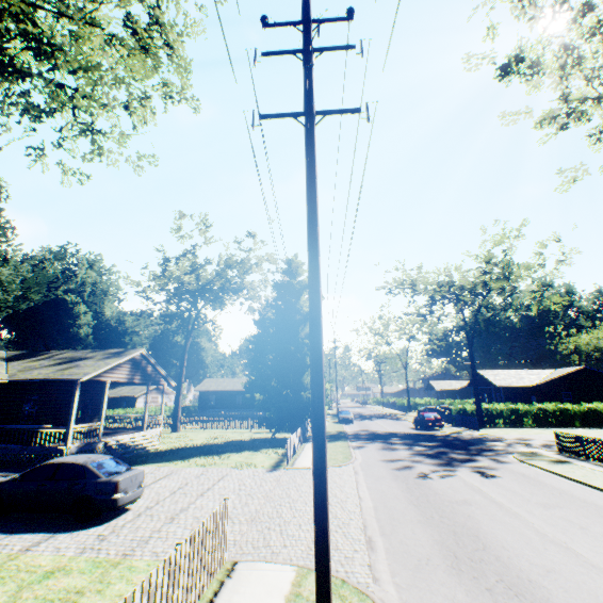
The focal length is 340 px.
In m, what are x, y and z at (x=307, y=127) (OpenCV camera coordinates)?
(0.10, -3.31, 6.38)

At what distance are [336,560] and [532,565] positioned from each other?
13.7 feet

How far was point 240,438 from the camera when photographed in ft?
96.6

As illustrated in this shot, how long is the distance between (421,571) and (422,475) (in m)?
9.22

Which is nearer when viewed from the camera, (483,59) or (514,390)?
(483,59)

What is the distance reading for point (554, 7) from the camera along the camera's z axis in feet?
43.4

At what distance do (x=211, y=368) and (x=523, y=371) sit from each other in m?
59.5

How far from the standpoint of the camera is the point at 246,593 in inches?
249

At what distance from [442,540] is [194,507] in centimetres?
756

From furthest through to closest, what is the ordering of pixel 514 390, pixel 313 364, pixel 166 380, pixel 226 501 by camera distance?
pixel 514 390 → pixel 166 380 → pixel 226 501 → pixel 313 364

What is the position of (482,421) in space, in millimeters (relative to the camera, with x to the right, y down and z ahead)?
(19006, 12646, 37181)

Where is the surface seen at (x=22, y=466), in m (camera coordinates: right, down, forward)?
(-14.47, 8.52, 17.46)

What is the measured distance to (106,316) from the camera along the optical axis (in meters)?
53.8

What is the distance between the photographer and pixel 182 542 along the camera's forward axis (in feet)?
18.1

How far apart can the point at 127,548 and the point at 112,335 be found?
166 feet

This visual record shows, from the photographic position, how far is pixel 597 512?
11002mm

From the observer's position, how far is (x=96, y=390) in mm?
26810

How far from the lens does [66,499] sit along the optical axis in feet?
33.2

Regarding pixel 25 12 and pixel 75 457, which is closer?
pixel 25 12

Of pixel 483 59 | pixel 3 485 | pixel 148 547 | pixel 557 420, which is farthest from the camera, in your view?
pixel 557 420

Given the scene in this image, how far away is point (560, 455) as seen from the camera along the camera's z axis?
20335mm

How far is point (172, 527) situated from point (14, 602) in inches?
154

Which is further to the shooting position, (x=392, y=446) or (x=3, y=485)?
(x=392, y=446)
